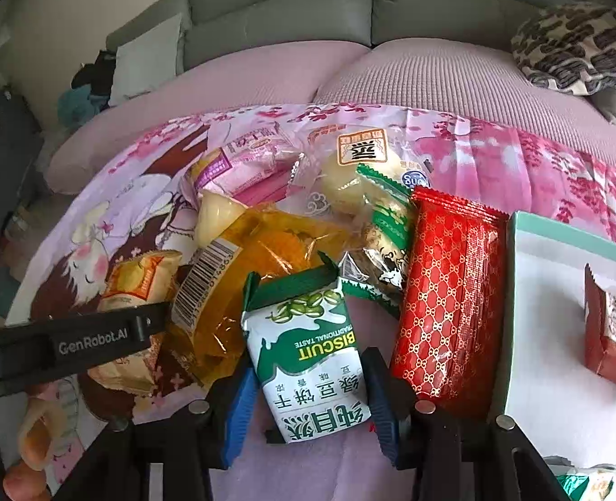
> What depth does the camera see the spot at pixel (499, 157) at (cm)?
19.9cm
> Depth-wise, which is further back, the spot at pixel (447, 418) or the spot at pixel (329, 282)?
The spot at pixel (329, 282)
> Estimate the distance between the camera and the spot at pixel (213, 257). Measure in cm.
13.0cm
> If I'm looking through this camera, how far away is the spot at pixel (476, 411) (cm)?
8.5cm
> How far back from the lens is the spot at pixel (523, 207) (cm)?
16.0cm
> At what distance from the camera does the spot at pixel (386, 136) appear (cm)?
15.5cm
